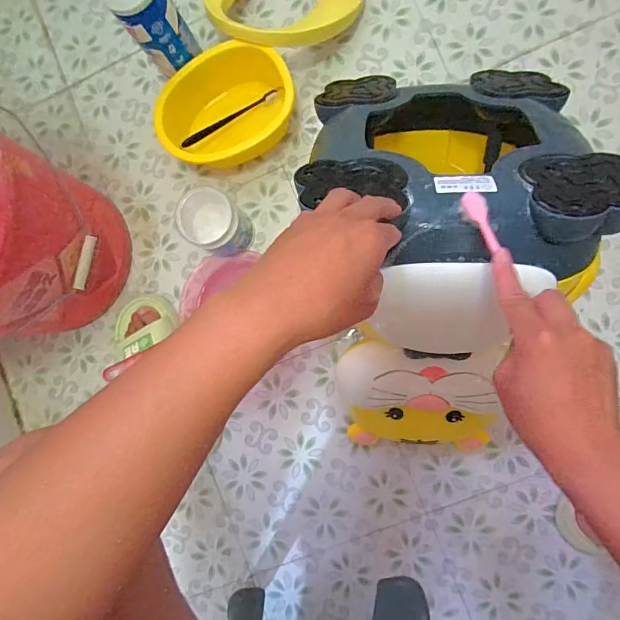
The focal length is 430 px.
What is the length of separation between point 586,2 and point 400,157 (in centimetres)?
54.2

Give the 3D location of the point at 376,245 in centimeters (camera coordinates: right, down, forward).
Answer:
(3.9, -3.8, 25.0)

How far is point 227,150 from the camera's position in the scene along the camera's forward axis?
2.182 ft

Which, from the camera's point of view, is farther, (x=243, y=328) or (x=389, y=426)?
(x=389, y=426)

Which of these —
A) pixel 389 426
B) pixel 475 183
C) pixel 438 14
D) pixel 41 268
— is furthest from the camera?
pixel 438 14

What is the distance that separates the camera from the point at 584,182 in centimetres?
35.3

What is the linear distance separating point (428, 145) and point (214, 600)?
31.33 inches

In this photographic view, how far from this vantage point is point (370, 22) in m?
0.697

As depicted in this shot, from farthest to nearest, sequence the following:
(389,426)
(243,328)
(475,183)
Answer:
(389,426) > (475,183) > (243,328)

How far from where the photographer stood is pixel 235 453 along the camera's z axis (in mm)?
701

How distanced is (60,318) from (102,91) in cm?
40.7

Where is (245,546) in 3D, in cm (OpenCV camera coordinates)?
(-10.7, 38.7, 70.0)

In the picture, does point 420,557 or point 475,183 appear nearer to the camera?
point 475,183

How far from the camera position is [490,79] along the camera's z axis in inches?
20.97

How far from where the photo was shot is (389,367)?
1.713 feet

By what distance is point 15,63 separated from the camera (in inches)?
30.28

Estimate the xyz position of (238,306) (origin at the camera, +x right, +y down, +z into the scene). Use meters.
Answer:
(-0.037, -0.002, 0.221)

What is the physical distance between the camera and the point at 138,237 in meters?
0.733

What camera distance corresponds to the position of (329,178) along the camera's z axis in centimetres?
39.2

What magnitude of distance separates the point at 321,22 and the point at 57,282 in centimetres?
55.9

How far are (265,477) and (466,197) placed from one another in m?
0.544

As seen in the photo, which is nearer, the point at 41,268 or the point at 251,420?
the point at 41,268

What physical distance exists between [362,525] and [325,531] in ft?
0.195
